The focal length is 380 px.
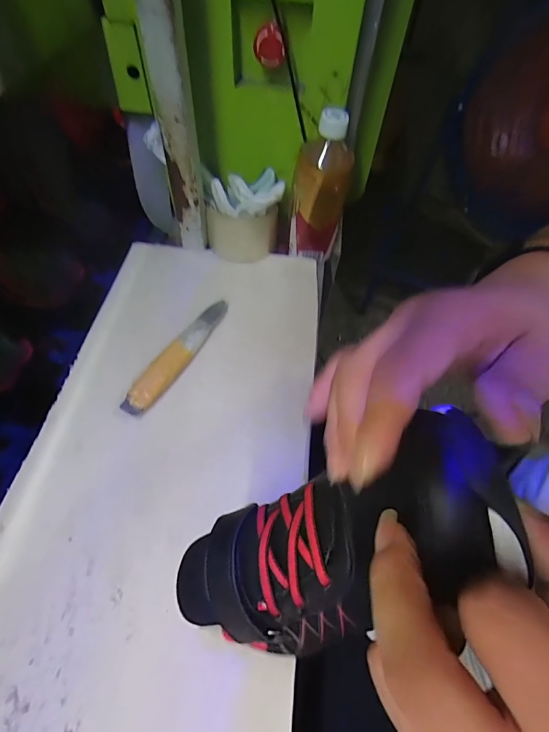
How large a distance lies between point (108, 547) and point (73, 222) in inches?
16.48

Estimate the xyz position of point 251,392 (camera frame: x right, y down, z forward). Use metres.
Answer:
(-0.025, 0.027, 0.407)

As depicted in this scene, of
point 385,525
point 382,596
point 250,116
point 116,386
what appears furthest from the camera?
point 250,116

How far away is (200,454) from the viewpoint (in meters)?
0.372

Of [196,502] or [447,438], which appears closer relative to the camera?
[447,438]

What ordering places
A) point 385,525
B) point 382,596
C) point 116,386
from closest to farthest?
1. point 382,596
2. point 385,525
3. point 116,386

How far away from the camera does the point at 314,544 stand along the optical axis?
0.616ft

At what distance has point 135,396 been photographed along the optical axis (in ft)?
1.245

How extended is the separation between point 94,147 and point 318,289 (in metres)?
0.403

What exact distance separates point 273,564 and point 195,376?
23.9 cm

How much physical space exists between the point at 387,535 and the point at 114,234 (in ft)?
1.897

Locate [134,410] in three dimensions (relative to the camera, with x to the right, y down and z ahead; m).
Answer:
(-0.137, 0.043, 0.378)

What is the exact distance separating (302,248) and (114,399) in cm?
30.2

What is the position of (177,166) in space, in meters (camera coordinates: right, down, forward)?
(-0.108, -0.223, 0.415)

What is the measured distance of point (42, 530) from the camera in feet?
1.084

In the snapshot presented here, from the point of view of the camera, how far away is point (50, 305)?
0.492 meters

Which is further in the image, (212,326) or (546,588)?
(212,326)

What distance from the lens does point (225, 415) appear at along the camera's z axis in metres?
0.393

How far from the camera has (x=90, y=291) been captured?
1.706 ft

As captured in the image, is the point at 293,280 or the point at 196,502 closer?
the point at 196,502

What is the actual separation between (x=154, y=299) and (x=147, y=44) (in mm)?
246

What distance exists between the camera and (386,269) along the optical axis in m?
1.992

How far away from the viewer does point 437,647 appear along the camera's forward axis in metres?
0.113
